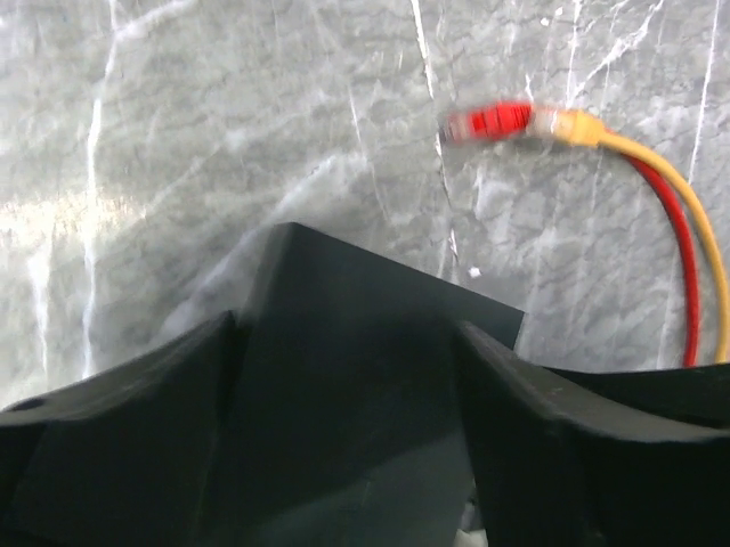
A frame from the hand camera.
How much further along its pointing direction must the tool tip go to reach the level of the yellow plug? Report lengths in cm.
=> 10.6 centimeters.
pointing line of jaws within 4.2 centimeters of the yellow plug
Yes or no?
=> No.
